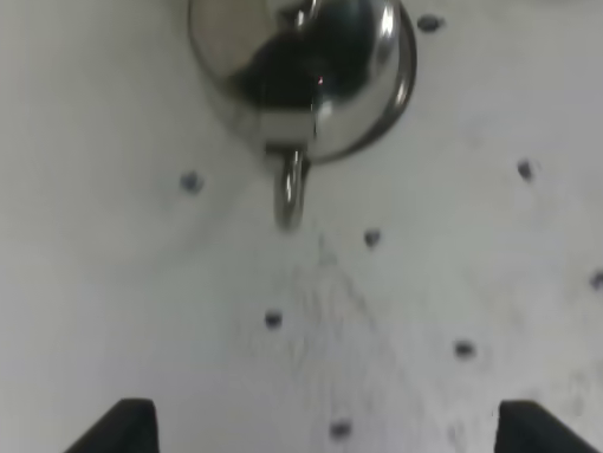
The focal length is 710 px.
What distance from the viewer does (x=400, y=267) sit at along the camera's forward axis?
335 mm

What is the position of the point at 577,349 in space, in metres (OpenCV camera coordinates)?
(0.123, 0.055, 0.320)

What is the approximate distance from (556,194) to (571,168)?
0.55 inches

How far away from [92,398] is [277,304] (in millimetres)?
101

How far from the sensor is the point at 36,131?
0.358 metres

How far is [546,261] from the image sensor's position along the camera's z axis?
0.326 meters

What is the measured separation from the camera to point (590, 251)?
0.325m

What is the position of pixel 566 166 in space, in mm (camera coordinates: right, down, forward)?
(122, -28, 331)

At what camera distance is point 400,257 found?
0.336 m

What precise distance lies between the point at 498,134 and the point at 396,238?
68 mm

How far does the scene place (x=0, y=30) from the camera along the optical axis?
0.361 meters

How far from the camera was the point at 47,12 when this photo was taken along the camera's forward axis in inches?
14.18

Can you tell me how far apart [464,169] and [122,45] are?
0.176 metres

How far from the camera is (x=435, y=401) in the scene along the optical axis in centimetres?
32.1

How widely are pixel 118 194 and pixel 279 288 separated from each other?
92mm

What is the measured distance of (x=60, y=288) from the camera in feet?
1.159

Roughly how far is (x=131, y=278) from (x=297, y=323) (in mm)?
84

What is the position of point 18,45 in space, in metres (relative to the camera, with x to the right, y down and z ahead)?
(-0.139, -0.089, 0.360)
